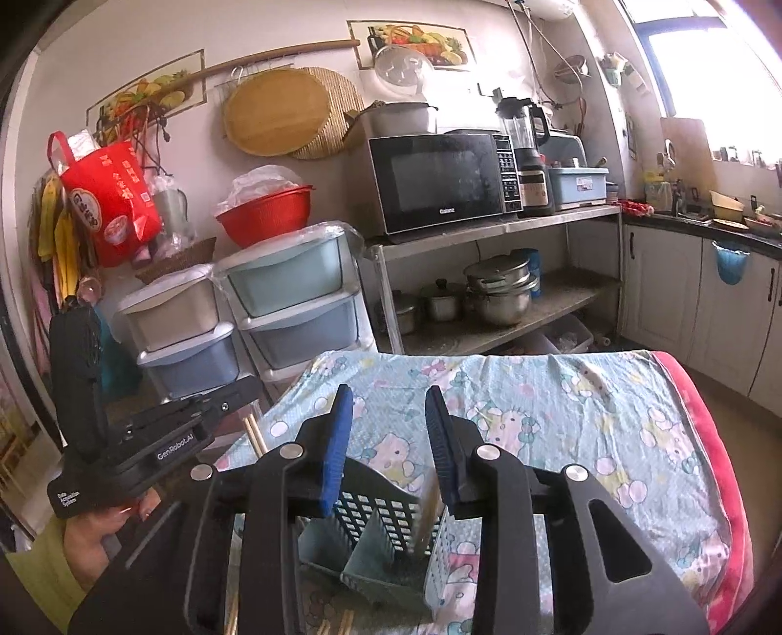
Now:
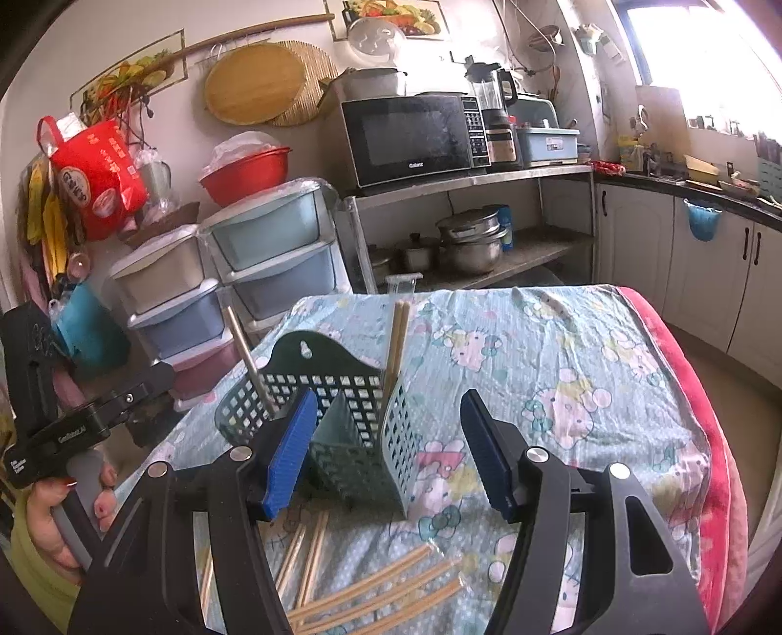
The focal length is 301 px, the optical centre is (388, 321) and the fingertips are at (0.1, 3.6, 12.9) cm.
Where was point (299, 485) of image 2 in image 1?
[324, 585]
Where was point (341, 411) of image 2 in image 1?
[375, 531]
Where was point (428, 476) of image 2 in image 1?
[459, 580]
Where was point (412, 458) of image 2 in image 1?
[444, 562]
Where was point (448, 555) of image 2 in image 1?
out of view
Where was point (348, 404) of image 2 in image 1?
[382, 519]
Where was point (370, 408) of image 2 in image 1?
[406, 525]
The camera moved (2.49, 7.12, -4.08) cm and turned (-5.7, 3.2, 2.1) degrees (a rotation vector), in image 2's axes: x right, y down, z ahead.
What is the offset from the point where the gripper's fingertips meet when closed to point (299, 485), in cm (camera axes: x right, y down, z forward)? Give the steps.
Same point in image 1: (324, 585)
Lens distortion: too large to triangulate
Estimated depth: about 26.6 cm
Right of the camera: about -9.1 cm
Down from the camera: about 16.9 cm
From the fingertips = (right, down, depth) - fingertips = (-9.1, 16.9, 26.6) - (0.1, 3.6, 12.9) = (-9.2, 13.3, 13.7) cm
Between the fingers? no
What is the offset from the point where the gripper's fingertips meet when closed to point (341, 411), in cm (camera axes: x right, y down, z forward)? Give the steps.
Same point in image 1: (375, 531)
Lens distortion: too large to triangulate
Estimated depth: about 26.0 cm
Right of the camera: about -4.2 cm
Down from the camera: about 8.1 cm
From the fingertips = (right, down, depth) - fingertips = (-4.2, 8.1, 26.0) - (0.1, 3.6, 12.9) = (-4.3, 4.5, 13.1) cm
Between the fingers? no
